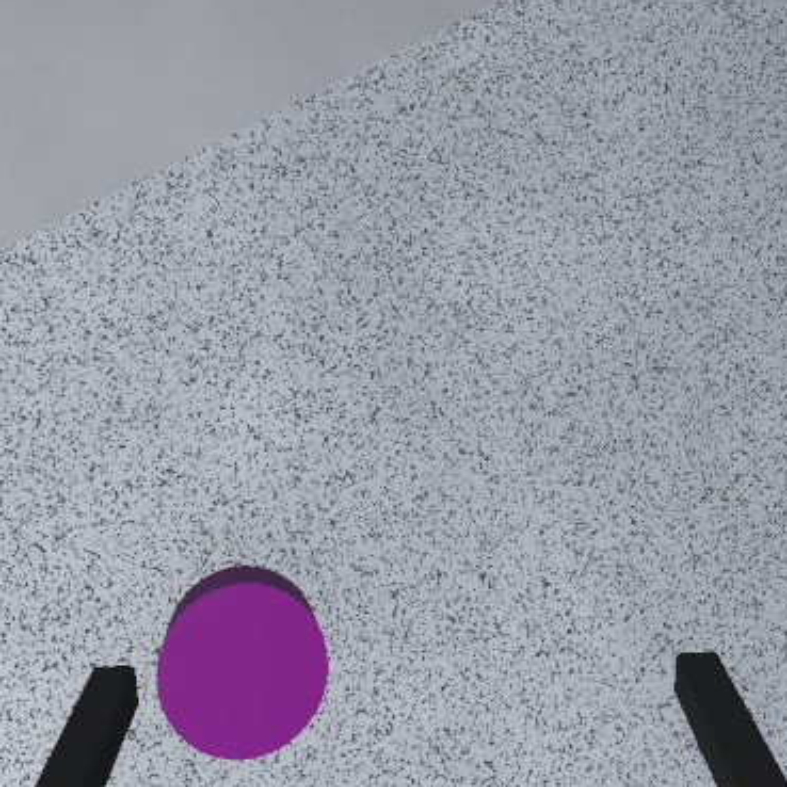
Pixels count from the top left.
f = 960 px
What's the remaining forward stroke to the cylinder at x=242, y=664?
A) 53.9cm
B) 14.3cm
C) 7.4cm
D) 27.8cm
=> C
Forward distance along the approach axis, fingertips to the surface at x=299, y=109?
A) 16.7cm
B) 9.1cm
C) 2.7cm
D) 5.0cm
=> A
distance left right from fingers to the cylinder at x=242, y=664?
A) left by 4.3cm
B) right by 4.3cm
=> A
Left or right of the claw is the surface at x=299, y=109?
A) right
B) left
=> B
